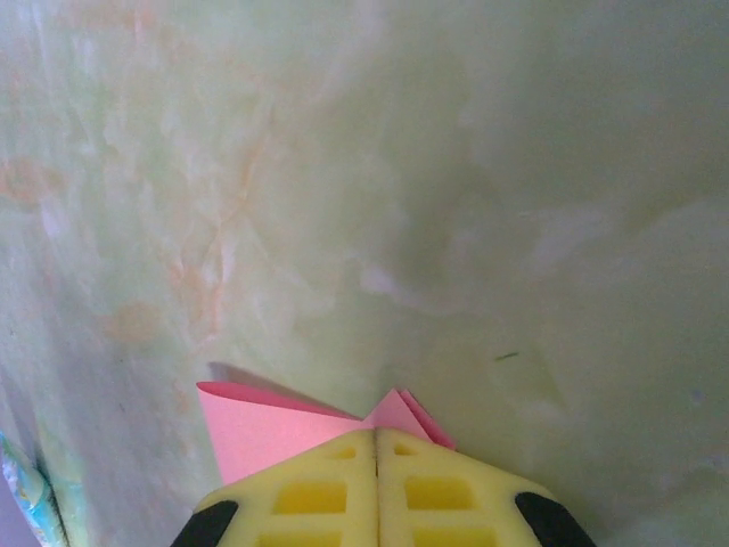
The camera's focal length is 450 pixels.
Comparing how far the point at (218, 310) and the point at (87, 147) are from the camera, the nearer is the point at (218, 310).
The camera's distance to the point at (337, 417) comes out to 10.0 cm.
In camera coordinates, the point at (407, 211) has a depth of 7.4 cm.
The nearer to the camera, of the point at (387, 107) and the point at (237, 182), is the point at (387, 107).
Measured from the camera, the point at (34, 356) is 28.7 cm away.
